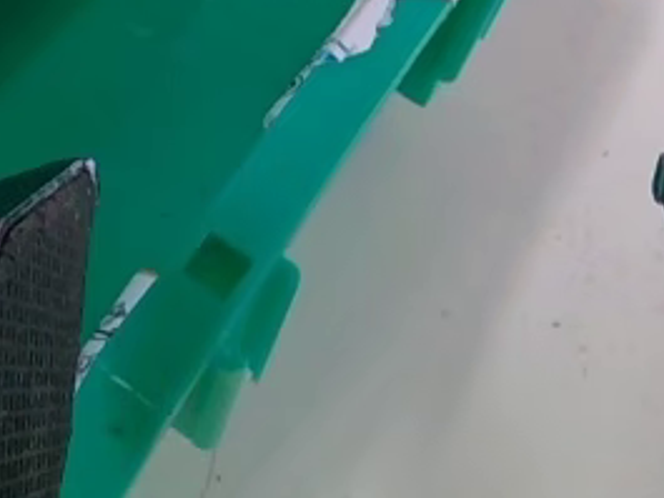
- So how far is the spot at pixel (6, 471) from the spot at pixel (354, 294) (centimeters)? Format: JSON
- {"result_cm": 15.1}
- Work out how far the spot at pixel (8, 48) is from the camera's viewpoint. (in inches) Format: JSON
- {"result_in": 8.8}
